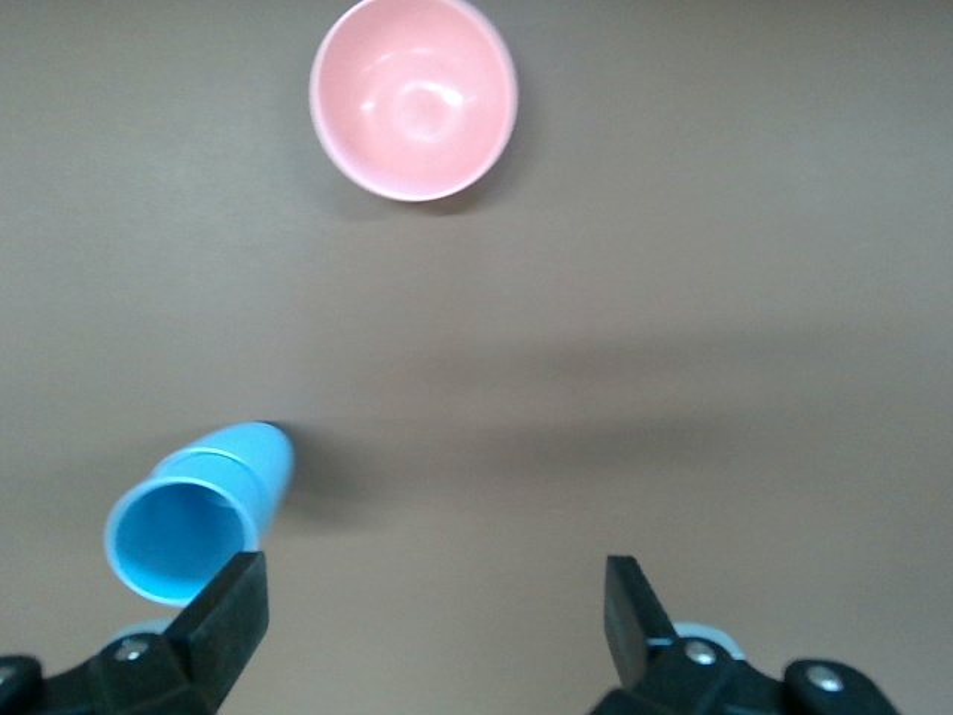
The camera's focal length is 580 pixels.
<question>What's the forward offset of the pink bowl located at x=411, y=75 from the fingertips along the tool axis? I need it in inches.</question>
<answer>11.3 in more.</answer>
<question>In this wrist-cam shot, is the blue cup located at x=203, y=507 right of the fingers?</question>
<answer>No</answer>
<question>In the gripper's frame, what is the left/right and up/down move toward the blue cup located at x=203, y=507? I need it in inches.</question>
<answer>The sideways and vertical offset from the gripper's axis to the blue cup located at x=203, y=507 is 7.4 in to the left and 3.0 in down.</answer>
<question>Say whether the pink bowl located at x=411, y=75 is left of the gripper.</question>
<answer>Yes</answer>
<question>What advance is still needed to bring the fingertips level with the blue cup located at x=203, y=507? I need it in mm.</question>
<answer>246 mm more.</answer>
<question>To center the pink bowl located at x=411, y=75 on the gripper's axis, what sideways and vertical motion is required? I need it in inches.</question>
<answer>Move 1.4 in to the left and 9.3 in up.</answer>
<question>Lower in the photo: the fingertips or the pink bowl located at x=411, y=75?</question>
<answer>The fingertips are lower in the photo.</answer>
